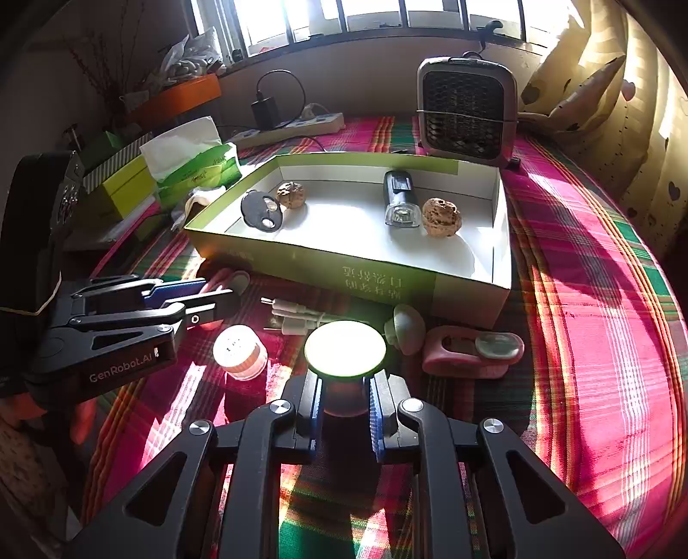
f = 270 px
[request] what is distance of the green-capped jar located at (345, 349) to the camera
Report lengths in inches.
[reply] 4.1 in
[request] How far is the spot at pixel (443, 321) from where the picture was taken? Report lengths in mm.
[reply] 141 mm
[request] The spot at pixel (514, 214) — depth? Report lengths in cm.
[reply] 19.6 cm
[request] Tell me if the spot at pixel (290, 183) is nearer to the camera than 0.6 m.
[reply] yes
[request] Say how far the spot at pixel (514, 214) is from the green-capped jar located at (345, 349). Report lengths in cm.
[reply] 20.1 cm
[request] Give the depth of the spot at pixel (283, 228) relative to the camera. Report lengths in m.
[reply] 0.225 m
